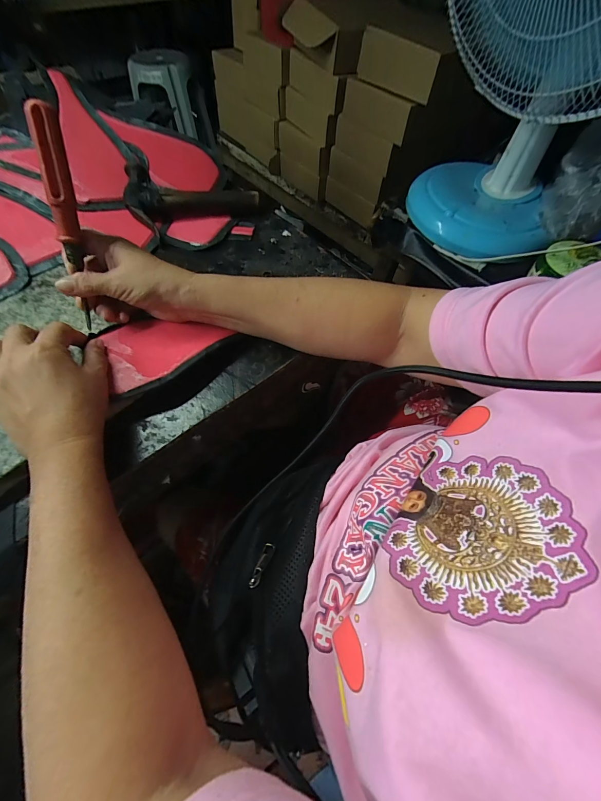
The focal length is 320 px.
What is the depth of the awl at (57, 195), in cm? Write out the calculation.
Edge pixels: (38, 99), (75, 271)
Real size ≈ 15.3 cm
Size in the image = sqrt((75 - 38)^2 + (271 - 99)^2) = 176 px
Depth = focal length * real size / size in the image = 320 * 15.3 / 176 = 27.8 cm
